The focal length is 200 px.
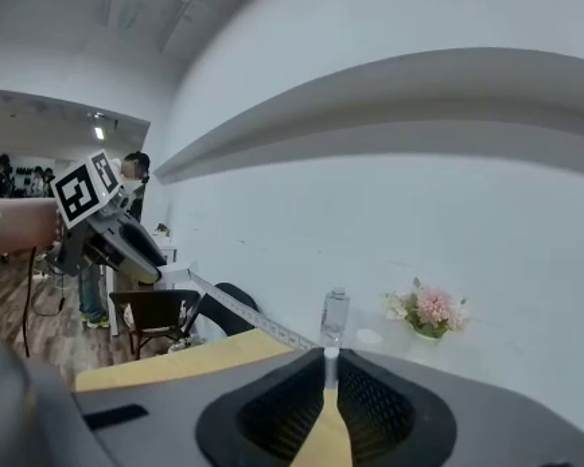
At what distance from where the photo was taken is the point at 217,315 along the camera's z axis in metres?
0.865

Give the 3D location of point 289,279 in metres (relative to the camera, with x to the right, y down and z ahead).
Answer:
(-0.009, 0.156, 0.689)

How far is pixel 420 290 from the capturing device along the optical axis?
0.326 metres

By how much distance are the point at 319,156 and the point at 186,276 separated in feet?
1.767

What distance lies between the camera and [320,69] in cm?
46.4

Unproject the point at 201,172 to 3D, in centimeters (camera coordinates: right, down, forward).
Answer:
(-66.5, -44.0, 145.3)

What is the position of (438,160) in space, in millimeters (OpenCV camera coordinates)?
(330, -180, 386)

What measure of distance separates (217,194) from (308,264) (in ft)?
2.649

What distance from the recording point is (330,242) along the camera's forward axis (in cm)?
58.4

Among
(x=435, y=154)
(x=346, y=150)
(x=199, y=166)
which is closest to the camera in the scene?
(x=435, y=154)

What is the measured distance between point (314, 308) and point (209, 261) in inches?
31.80

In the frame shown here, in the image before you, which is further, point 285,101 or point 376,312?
point 285,101

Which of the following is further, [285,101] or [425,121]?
[285,101]

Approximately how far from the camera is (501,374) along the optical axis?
0.220 metres

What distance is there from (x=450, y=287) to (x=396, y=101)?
0.502 meters

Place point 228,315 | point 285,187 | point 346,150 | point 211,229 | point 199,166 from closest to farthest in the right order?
point 346,150 < point 285,187 < point 228,315 < point 211,229 < point 199,166

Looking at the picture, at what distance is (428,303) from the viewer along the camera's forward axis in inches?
10.04

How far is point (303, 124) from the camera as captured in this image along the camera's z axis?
2.389 ft

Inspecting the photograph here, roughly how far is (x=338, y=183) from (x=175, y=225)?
1.721 metres

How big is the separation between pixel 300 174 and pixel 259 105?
284 mm

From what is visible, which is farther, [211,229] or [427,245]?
[211,229]

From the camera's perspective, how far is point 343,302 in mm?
447

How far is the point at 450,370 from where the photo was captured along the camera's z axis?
0.303 meters
